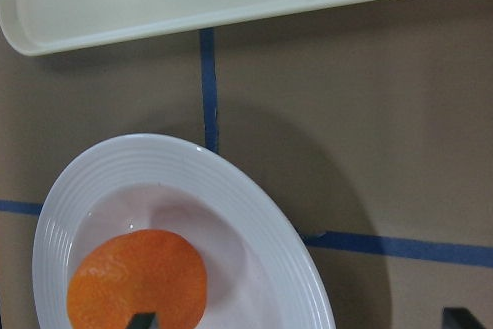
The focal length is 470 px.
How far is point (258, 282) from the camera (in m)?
0.251
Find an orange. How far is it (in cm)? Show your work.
Pixel: (148, 269)
Edge pixels: (67, 302), (206, 286)
Apparent span = √((206 − 67)² + (302 − 286)²) = 140 px
True span ≈ 7.0 cm
Distance from the camera = focal length × true span ÷ apparent span = 470 × 7.0 ÷ 140 = 23.5 cm
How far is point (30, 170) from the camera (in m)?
0.366
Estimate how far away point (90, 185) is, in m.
0.283
